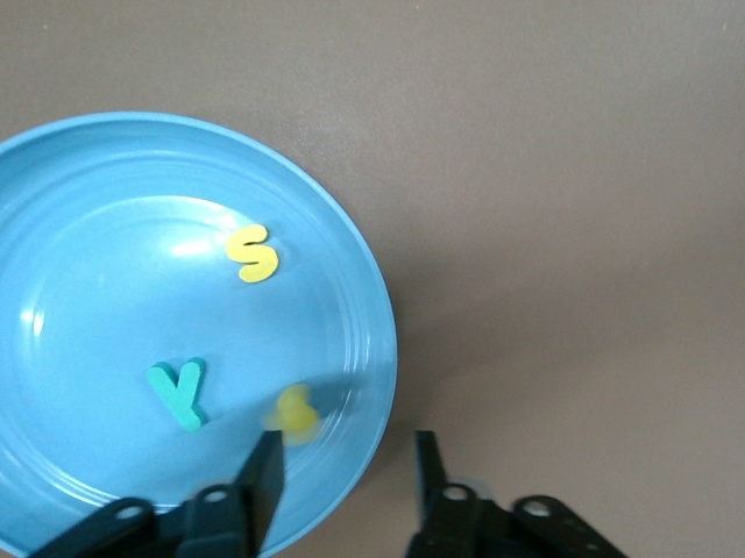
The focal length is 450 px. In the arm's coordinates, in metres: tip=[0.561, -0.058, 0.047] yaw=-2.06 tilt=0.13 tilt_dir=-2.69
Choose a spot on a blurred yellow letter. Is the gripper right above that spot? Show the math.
Blurred yellow letter: pixel (297, 414)
Where the gripper would land: (343, 407)
Offset right in the picture ~ -0.020 m
Offset up in the picture ~ -0.004 m
Picture right, in the arm's axes = (cos(yaw), sin(yaw)) = (cos(-2.06), sin(-2.06)) = (-0.470, -0.883)
Picture up, in the arm's axes = (-sin(yaw), cos(yaw)) = (0.883, -0.470)
Move = offset right * picture right + offset up * picture up = -0.020 * (-0.470, -0.883) + (-0.004) * (0.883, -0.470) = (0.006, 0.020) m
Target = tip + move = (0.561, -0.058) + (0.006, 0.020) = (0.567, -0.038) m
Distance to move = sqrt(0.006**2 + 0.020**2) = 0.021 m
Lined up (within 0.02 m)? 0.021 >= 0.02, so no
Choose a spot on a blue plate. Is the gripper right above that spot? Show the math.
Blue plate: pixel (70, 209)
Where the gripper would land: (343, 407)
Offset right in the picture ~ -0.111 m
Offset up in the picture ~ 0.091 m
Picture right, in the arm's axes = (cos(yaw), sin(yaw)) = (cos(-2.06), sin(-2.06)) = (-0.470, -0.883)
Picture up, in the arm's axes = (-sin(yaw), cos(yaw)) = (0.883, -0.470)
Move = offset right * picture right + offset up * picture up = -0.111 * (-0.470, -0.883) + 0.091 * (0.883, -0.470) = (0.133, 0.055) m
Target = tip + move = (0.561, -0.058) + (0.133, 0.055) = (0.694, -0.003) m
Distance to move = sqrt(0.133**2 + 0.055**2) = 0.144 m
Lined up (within 0.02 m)? 0.144 >= 0.02, so no
